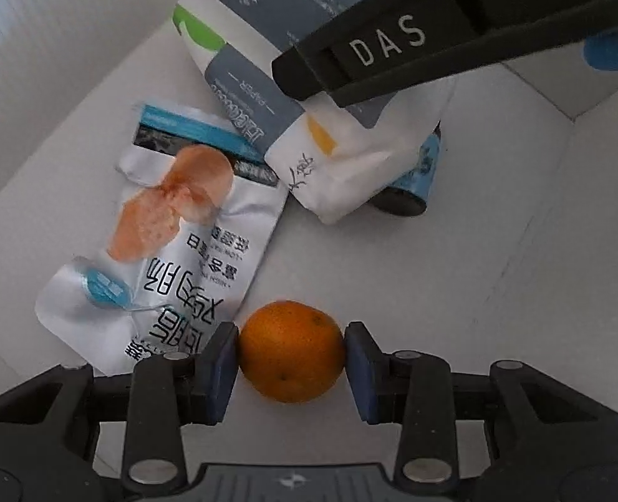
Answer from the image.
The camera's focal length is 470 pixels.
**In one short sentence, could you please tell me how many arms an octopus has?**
An octopus has eight arms.

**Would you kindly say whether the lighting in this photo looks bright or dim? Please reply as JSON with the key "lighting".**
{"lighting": "dim"}

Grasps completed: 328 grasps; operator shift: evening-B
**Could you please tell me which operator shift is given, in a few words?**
The evening-B shift.

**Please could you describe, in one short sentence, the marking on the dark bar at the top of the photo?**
It has the letters "DAS" in a light colour.

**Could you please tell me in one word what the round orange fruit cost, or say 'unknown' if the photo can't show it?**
Unknown

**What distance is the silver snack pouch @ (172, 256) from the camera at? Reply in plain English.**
It's about 172 mm away.

